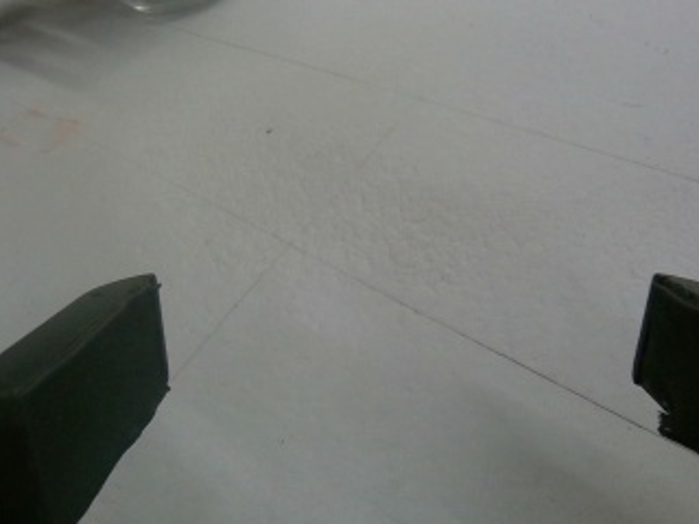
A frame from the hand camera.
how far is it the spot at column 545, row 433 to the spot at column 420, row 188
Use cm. 9.7
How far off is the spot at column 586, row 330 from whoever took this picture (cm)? 14.2
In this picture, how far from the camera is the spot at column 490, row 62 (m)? 0.221
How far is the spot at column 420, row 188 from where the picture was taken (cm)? 18.4
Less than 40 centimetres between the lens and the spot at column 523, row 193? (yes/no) yes
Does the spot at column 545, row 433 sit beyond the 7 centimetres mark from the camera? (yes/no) yes
